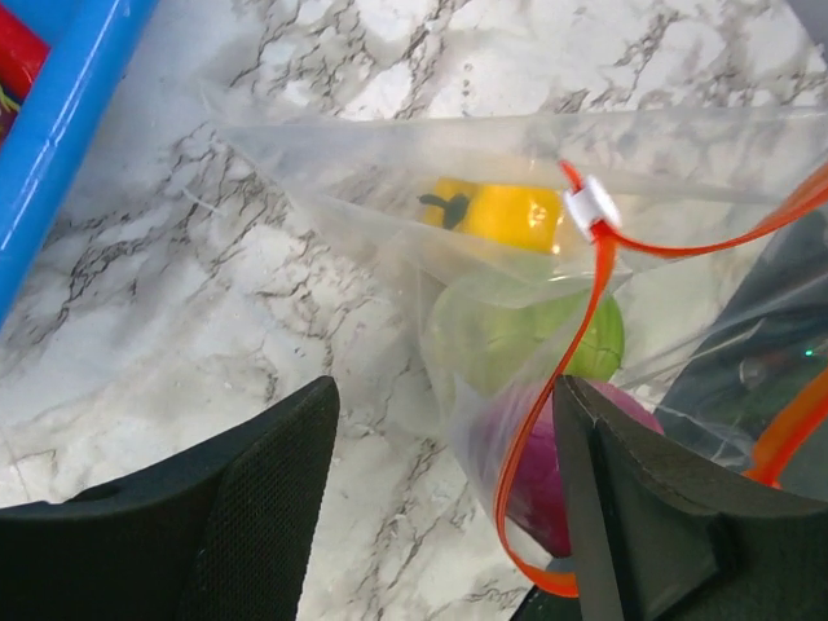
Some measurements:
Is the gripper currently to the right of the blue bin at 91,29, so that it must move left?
Yes.
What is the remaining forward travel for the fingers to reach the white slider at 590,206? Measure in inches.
Around 1.3 inches.
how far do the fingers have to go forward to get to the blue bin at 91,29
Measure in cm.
Around 10.0 centimetres.
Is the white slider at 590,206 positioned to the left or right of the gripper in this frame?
Right.
